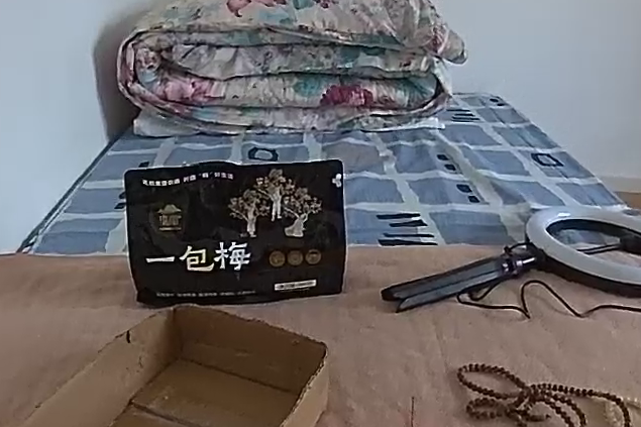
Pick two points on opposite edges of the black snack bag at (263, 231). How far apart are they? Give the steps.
True size ≈ 23.5 cm
Edges: (126, 238), (345, 227)
Size in pixels = √((345 − 126)² + (238 − 227)²) = 219 px
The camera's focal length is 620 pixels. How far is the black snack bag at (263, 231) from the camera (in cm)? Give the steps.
Depth = focal length × true size ÷ size in pixels = 620 × 23.5 ÷ 219 = 66.5 cm
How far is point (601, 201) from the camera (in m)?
0.982
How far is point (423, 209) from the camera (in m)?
0.939
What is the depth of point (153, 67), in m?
1.220
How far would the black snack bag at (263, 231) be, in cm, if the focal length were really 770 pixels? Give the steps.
Depth = focal length × true size ÷ size in pixels = 770 × 23.5 ÷ 219 = 82.6 cm
